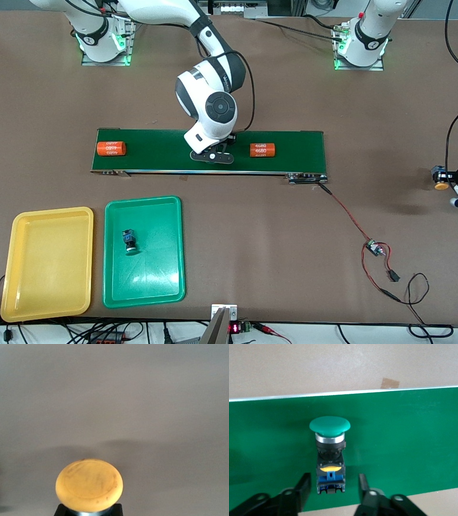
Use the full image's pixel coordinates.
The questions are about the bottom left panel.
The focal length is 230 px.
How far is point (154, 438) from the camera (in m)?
0.177
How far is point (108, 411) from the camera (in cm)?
16.7
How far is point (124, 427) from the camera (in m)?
0.172
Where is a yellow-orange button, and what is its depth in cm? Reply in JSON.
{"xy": [89, 490], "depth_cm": 13.3}
